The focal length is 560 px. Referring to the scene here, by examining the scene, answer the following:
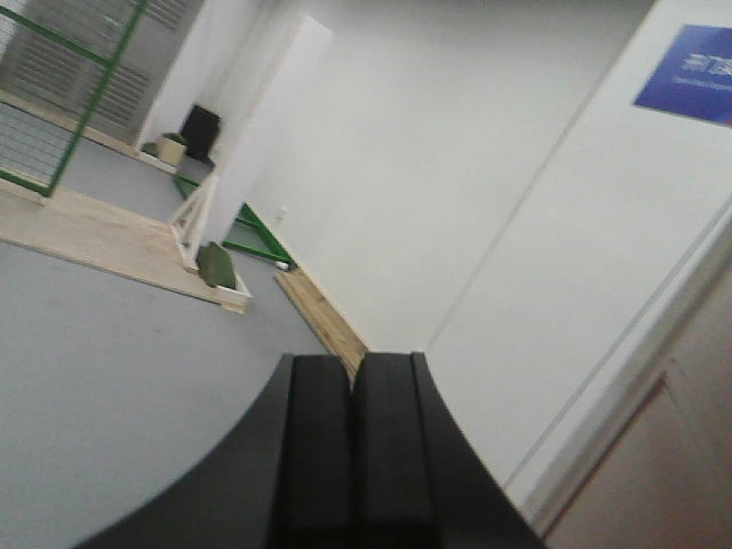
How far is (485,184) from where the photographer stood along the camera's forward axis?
295.6cm

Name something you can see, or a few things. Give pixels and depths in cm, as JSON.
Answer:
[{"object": "sign", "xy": [686, 72], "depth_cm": 189.5}]

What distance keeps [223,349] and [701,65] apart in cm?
208.7

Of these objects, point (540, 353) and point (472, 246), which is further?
point (472, 246)

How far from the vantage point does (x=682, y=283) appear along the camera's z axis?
171.8 cm

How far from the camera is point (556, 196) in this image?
215.4 centimetres

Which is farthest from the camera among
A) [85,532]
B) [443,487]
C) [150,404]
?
[150,404]

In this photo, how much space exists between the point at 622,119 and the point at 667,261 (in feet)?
1.839

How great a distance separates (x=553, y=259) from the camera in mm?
2082

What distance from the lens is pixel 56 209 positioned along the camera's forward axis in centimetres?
315.4

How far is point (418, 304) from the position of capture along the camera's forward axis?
3.078 metres

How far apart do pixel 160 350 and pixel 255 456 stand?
2.301 metres

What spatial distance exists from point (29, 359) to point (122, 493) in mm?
603

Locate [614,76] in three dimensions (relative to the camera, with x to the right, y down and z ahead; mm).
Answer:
(962, -633, 2099)

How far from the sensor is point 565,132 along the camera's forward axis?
242.6 centimetres

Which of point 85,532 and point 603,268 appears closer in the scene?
point 85,532

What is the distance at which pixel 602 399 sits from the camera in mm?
1751

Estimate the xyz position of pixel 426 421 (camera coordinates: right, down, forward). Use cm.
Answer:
(1.3, 3.0, 9.9)
